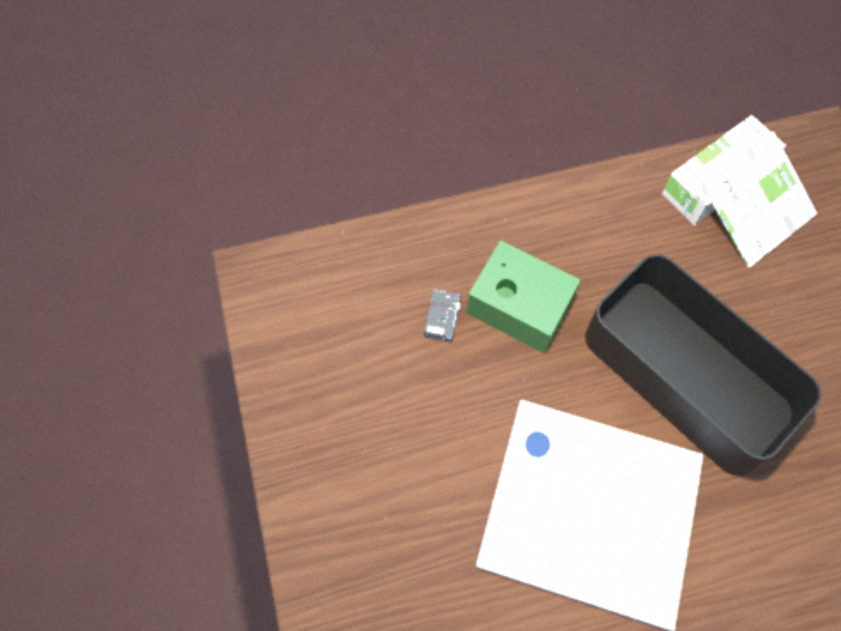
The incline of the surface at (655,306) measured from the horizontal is 0 degrees.
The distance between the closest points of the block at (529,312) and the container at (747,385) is 3 cm.
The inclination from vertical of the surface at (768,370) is 0 degrees.
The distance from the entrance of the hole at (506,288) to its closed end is 2 cm.
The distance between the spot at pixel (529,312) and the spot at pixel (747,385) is 26 cm.
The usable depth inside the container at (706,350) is 7 cm.
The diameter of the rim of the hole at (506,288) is 2 cm.
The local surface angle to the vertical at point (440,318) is 90 degrees.
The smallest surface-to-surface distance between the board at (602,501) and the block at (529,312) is 6 cm.
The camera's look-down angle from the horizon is 68 degrees.
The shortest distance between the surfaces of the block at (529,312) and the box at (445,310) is 1 cm.
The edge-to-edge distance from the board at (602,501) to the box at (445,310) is 10 cm.
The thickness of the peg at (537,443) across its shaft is 3 cm.
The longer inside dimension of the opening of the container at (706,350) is 22 cm.
